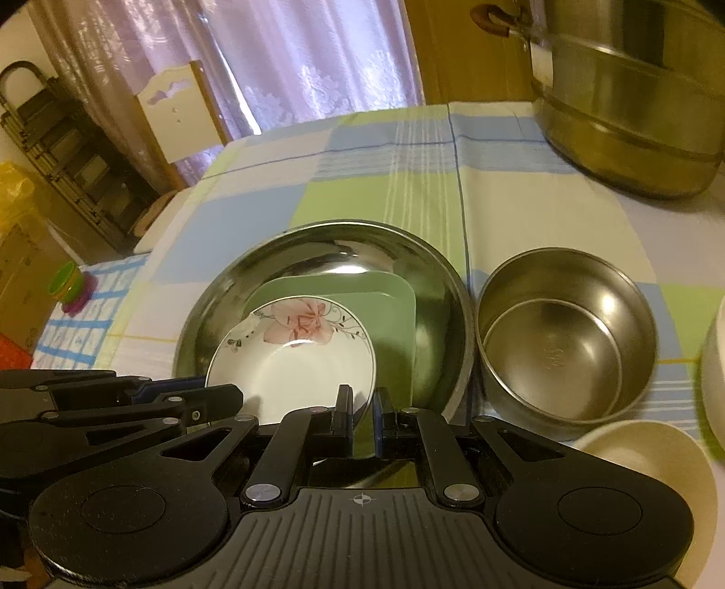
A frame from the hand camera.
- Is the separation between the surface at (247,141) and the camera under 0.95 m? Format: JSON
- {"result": true}
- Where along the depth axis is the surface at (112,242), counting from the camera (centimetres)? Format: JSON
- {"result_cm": 157.7}
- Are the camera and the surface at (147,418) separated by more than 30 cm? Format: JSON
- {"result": false}
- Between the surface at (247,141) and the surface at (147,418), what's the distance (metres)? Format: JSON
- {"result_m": 0.553}
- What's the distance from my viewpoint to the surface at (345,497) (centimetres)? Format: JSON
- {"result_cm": 5.6}
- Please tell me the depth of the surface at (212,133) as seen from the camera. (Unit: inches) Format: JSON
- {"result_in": 43.3}
